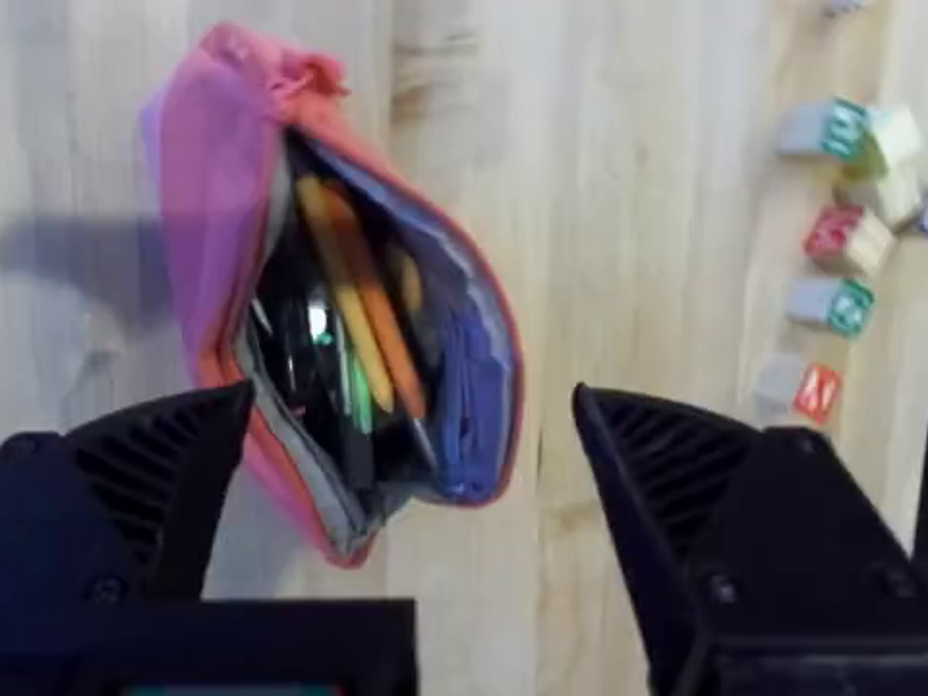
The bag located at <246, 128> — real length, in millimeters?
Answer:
About 216 mm
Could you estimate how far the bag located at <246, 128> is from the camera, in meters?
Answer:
About 0.241 m
